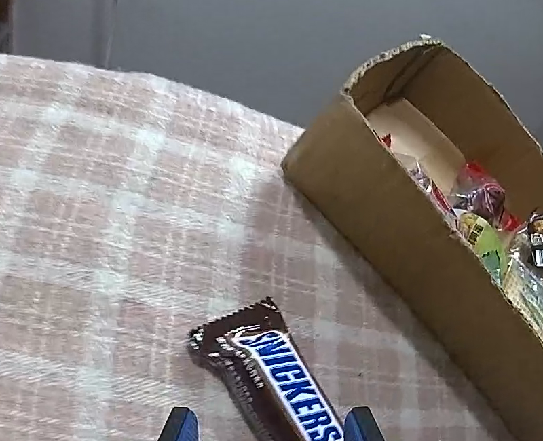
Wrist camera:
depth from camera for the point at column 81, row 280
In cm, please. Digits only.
14.8
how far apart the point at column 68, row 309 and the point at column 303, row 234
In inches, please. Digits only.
4.5
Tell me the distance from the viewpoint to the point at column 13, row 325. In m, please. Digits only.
0.129
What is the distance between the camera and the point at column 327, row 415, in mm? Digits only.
142
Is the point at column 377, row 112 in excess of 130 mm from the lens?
yes
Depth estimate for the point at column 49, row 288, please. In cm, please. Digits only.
14.1
